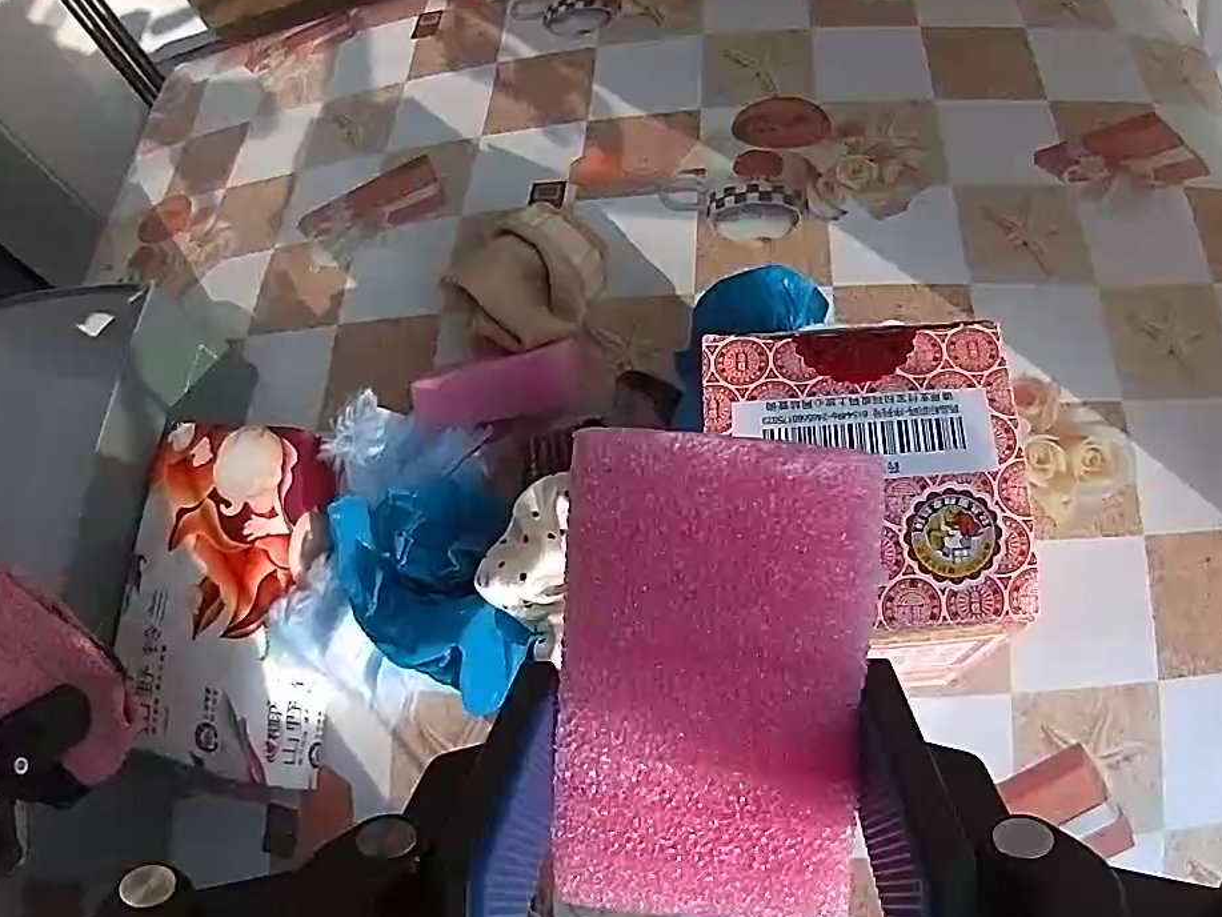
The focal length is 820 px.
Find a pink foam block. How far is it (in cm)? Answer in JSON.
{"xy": [722, 584], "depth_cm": 11.7}
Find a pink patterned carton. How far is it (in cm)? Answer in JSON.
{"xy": [922, 397], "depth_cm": 19.2}
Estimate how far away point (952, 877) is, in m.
0.072
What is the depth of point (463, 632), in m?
0.263
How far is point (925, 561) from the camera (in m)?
0.179
